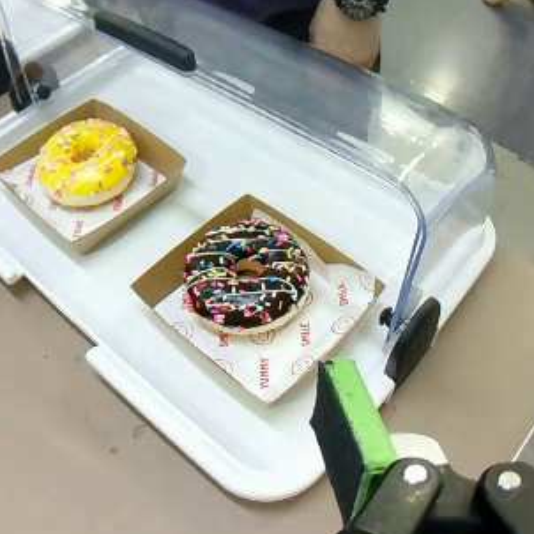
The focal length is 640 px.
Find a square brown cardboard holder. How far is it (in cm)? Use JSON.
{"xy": [158, 154], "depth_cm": 58.2}
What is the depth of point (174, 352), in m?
0.46
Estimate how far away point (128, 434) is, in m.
0.42
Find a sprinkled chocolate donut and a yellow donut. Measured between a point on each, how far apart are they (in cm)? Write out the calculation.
Sprinkled chocolate donut: at (248, 269), depth ≈ 46.1 cm
Yellow donut: at (87, 163), depth ≈ 56.5 cm
Difference in the image plane ≈ 15.5 cm
Depth difference = 56.5 - 46.1 = 10.4 cm
Straight-line distance = √(difference in the image plane² + depth difference²) = √(15.5² + 10.4²) = 18.7 cm
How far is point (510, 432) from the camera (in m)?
0.39
